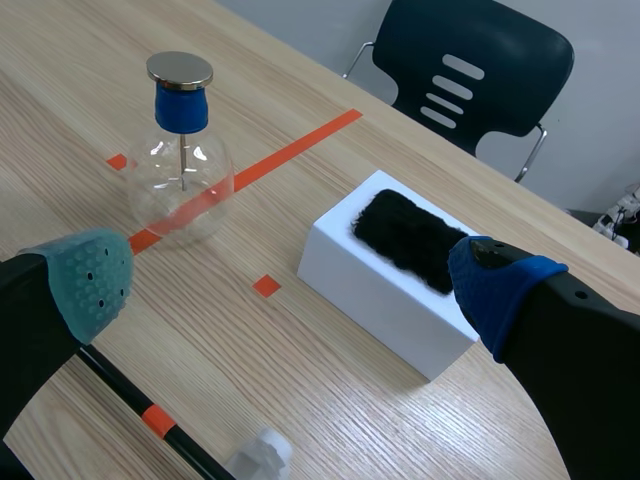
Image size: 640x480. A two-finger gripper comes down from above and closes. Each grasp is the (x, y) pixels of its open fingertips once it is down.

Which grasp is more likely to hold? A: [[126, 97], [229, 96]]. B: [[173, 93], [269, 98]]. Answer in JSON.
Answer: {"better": "A", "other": "finger_hits_object"}

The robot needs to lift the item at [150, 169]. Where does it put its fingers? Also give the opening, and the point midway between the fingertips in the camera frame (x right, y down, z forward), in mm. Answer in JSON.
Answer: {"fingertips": [[135, 115], [230, 104]], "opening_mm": 74, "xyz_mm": [-110, -100, 303]}

